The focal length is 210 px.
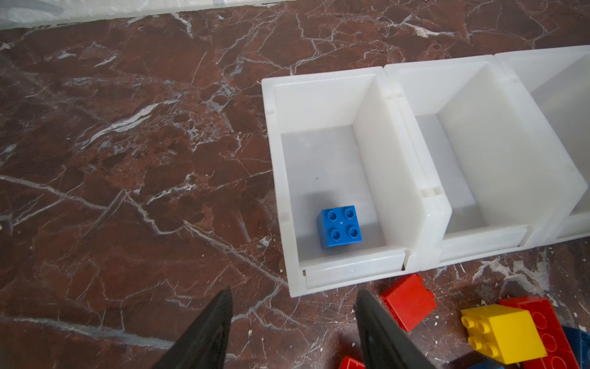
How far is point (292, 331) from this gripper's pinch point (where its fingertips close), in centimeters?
13.2

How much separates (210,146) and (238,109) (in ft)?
0.200

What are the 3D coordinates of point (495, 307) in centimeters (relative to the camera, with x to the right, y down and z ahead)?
(19.4, 11.2, 20.0)

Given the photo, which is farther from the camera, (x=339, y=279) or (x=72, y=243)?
(x=72, y=243)

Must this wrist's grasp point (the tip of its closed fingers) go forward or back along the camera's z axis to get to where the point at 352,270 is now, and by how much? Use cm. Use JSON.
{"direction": "forward", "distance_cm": 8.7}

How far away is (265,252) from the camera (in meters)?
0.220

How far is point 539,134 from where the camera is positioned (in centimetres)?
18.5

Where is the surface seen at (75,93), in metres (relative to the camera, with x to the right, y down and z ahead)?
(-0.292, -0.111, 0.277)

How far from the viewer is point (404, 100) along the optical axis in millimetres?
192

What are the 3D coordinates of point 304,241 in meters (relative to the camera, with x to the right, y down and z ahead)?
(0.011, 0.059, 0.224)

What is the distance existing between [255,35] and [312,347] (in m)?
0.390

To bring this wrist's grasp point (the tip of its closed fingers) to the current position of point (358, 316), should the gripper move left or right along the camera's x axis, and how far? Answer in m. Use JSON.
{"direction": "right", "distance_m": 0.029}

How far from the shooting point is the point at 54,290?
20.2 centimetres

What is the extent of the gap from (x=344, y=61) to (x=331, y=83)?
0.143 m

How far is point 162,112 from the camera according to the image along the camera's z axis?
10.72 inches

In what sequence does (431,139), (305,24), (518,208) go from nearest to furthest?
1. (518,208)
2. (431,139)
3. (305,24)

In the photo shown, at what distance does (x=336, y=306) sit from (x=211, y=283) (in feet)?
0.416

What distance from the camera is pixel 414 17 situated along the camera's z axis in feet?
1.148

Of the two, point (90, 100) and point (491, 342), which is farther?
point (90, 100)

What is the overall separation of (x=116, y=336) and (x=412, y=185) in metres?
0.292

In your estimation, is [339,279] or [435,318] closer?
[339,279]

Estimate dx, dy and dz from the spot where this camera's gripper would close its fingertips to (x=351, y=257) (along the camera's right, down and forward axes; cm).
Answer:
(5.0, 0.9, 8.5)

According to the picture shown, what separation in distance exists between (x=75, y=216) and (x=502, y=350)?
42.8 cm

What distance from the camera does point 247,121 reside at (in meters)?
0.272

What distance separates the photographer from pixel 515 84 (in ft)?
0.666

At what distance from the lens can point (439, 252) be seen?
0.181m

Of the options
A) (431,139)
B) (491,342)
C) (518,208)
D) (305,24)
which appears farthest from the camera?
(305,24)
